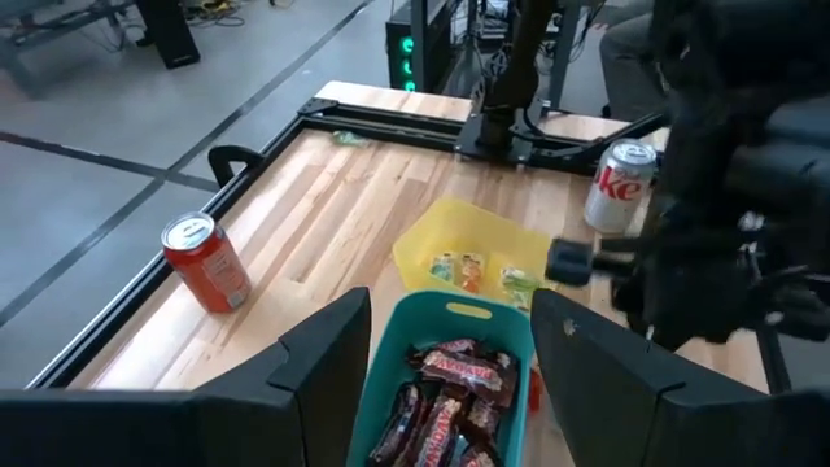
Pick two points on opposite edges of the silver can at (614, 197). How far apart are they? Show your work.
Real span ~ 13.0 cm
Edges: (601, 232), (637, 140)
Apparent span = sqrt((637 - 601)**2 + (232 - 140)**2) = 99 px
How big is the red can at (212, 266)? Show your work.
Real span ~ 12.9 cm
Edges: (176, 219), (241, 305)
Apparent span = sqrt((241 - 176)**2 + (305 - 219)**2) = 108 px
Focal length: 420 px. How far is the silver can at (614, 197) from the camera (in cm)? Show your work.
Distance = focal length * real span / apparent span = 420 * 13.0 / 99 = 55.2 cm
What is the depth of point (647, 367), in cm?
6.6
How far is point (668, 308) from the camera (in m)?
0.260
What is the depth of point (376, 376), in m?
0.397
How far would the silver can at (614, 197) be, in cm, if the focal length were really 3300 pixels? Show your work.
Distance = focal length * real span / apparent span = 3300 * 13.0 / 99 = 433.3 cm
